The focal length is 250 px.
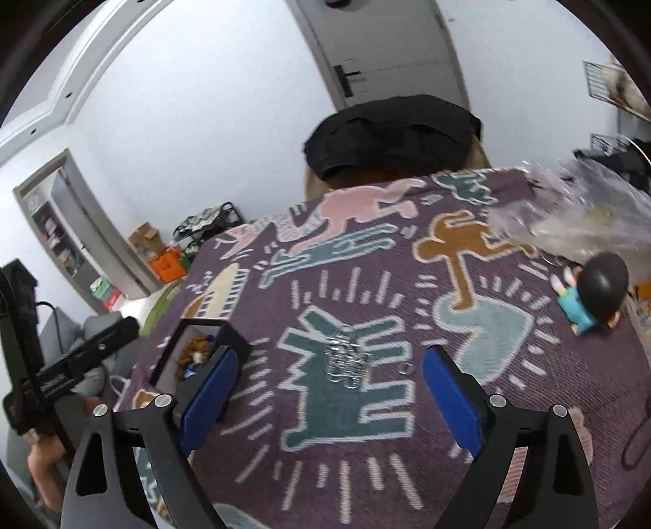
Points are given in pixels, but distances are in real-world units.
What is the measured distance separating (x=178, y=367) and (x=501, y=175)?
64.3 centimetres

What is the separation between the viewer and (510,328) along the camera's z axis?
20.3 cm

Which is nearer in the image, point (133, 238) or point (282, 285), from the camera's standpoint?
point (282, 285)

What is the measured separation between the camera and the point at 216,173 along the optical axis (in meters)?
1.688

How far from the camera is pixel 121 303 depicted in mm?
2672

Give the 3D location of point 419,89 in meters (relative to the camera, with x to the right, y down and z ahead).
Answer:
(0.570, -1.211, 1.178)

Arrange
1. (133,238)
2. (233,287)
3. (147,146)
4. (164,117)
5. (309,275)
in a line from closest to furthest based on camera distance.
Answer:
(309,275) → (233,287) → (164,117) → (147,146) → (133,238)

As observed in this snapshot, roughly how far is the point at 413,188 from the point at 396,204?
0.161 ft

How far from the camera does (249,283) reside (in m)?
0.425

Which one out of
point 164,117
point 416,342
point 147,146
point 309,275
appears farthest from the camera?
point 147,146

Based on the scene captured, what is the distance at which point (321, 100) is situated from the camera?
130.7cm

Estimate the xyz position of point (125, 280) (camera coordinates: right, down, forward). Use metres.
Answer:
(-2.531, -0.001, 2.352)

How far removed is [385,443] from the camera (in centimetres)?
17.8

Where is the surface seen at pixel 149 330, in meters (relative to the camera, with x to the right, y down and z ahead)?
(-1.709, 0.479, 1.906)

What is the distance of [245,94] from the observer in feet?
4.165

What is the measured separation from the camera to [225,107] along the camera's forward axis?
1.324 metres

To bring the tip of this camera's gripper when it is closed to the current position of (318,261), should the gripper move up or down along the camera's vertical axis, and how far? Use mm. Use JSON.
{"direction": "up", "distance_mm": 66}

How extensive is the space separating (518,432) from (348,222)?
1.416 feet

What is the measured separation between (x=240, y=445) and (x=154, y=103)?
7.356 ft

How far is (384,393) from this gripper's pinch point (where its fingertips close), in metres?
0.121

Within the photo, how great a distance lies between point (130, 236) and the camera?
2.048 m

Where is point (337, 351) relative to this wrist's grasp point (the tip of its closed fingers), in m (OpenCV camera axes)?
(0.008, 0.041, 0.136)

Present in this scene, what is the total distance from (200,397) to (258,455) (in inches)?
7.46

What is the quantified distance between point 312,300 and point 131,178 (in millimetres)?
2469

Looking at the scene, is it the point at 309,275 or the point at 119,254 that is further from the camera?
the point at 119,254

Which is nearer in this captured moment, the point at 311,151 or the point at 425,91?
the point at 311,151

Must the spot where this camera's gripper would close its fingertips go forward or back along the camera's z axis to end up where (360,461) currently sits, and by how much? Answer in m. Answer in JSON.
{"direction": "forward", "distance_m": 0.045}
